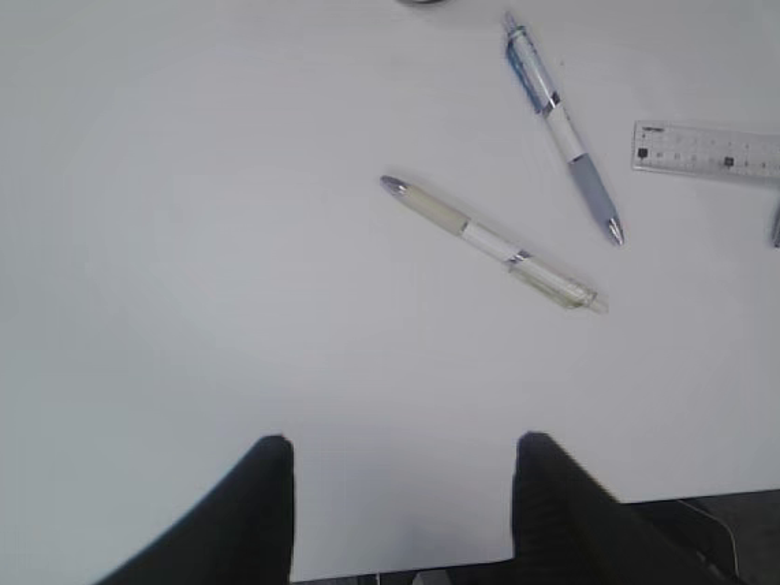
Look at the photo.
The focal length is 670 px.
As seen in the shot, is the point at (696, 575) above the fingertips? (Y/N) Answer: N
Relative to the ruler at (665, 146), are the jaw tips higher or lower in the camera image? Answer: Lower
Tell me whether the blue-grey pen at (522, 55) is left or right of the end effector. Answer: Right
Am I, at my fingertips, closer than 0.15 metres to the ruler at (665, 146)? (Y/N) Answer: N
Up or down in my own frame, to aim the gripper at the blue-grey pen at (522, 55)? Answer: Up
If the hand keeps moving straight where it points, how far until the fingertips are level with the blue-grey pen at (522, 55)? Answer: Around 31.1 centimetres
